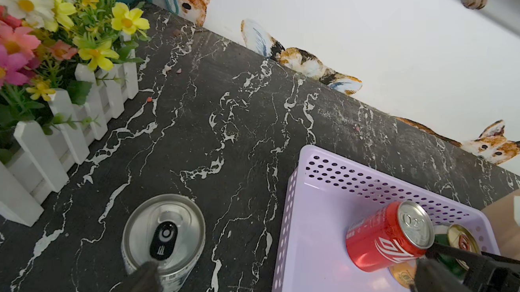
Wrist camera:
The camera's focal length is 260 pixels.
The forward offset of the red can from the gripper's fingertips along the gripper's pointing direction is 0.17 metres.
The lateral move that lines the hand up with the red can is 0.12 metres to the right.
The white flower box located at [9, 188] lies roughly 0.27 metres from the fingertips.
